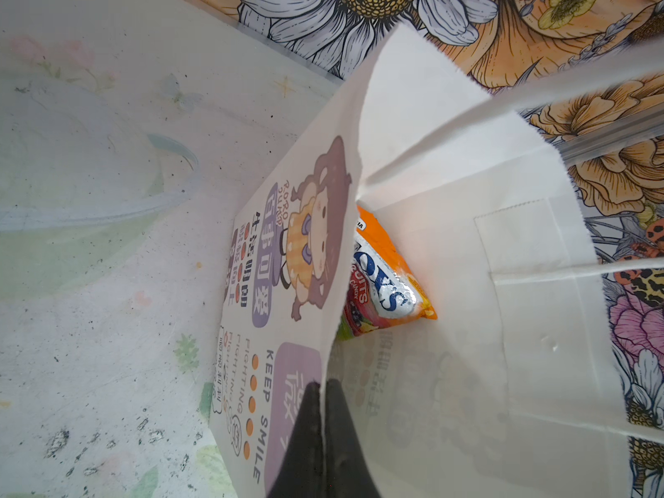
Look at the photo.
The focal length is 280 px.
- Compute the depth of the spot at [164, 81] in camera coordinates.
[A] 31.1 cm
[B] 21.7 cm
- A
- In this picture, how far from the camera is the spot at [598, 277]?
[A] 8.8 cm
[B] 31.5 cm
[C] 16.7 cm
[D] 4.7 cm
- C
- For this image, determine the depth of the spot at [279, 203].
[A] 33.9 cm
[B] 64.1 cm
[C] 17.9 cm
- C
